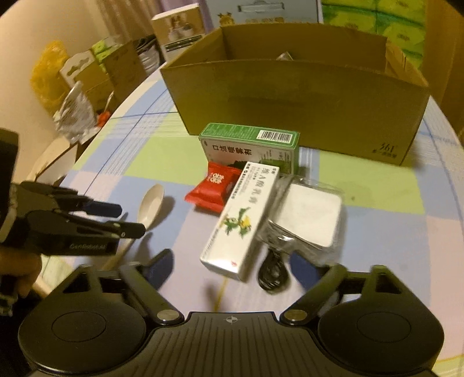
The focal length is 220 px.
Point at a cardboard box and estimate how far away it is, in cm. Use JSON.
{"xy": [228, 144], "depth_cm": 24.4}
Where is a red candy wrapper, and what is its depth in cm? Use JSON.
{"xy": [211, 194], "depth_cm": 23.4}
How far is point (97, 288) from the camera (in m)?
0.065
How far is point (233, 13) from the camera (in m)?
0.397
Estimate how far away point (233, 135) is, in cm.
23.8
